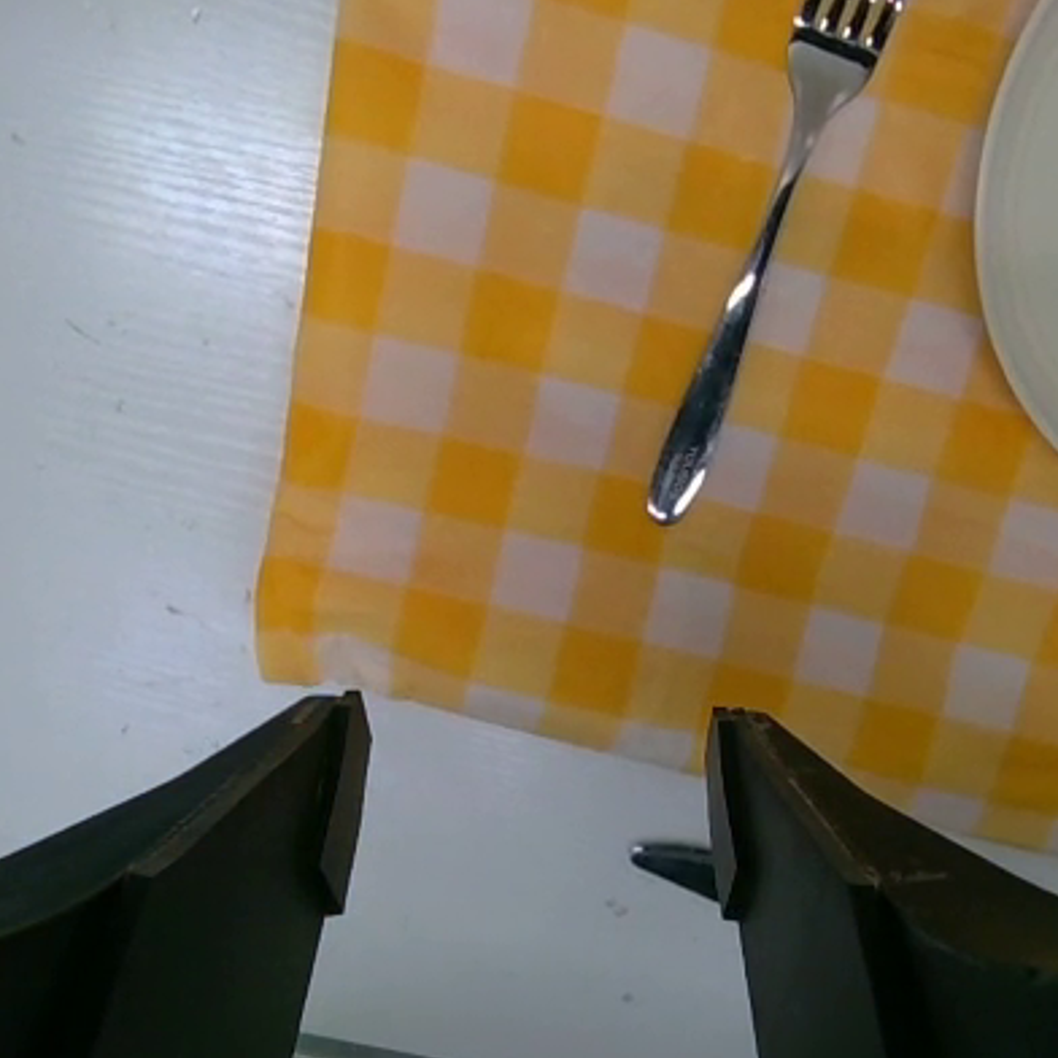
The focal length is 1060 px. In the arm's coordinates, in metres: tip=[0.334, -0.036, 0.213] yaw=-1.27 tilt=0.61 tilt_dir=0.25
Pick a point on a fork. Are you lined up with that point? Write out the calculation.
Fork: at (851, 12)
Spot straight below the gripper: (538, 500)
Error right in the image ≈ 0.089 m
Error up in the image ≈ 0.139 m
Image right, in the arm's axes = (cos(yaw), sin(yaw)) = (cos(-1.27), sin(-1.27)) = (0.296, -0.955)
Image up, in the arm's axes = (-sin(yaw), cos(yaw)) = (0.955, 0.296)
Move = error right × image right + error up × image up = 0.089 × (0.296, -0.955) + 0.139 × (0.955, 0.296) = (0.159, -0.044) m
Target = tip + move = (0.334, -0.036) + (0.159, -0.044) = (0.493, -0.080) m
Distance to move = √(0.159² + (-0.044)²) = 0.165 m
Lined up (within 0.02 m)? 0.165 ≥ 0.02, so no
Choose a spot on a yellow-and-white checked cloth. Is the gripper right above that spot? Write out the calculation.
Yellow-and-white checked cloth: at (1048, 667)
Spot straight below the gripper: (538, 500)
Error right in the image ≈ 0.171 m
Error up in the image ≈ -0.057 m
Image right, in the arm's axes = (cos(yaw), sin(yaw)) = (cos(-1.27), sin(-1.27)) = (0.296, -0.955)
Image up, in the arm's axes = (-sin(yaw), cos(yaw)) = (0.955, 0.296)
Move = error right × image right + error up × image up = 0.171 × (0.296, -0.955) + (-0.057) × (0.955, 0.296) = (-0.004, -0.180) m
Target = tip + move = (0.334, -0.036) + (-0.004, -0.180) = (0.330, -0.216) m
Distance to move = √((-0.004)² + (-0.180)²) = 0.180 m
Lined up (within 0.02 m)? 0.180 ≥ 0.02, so no
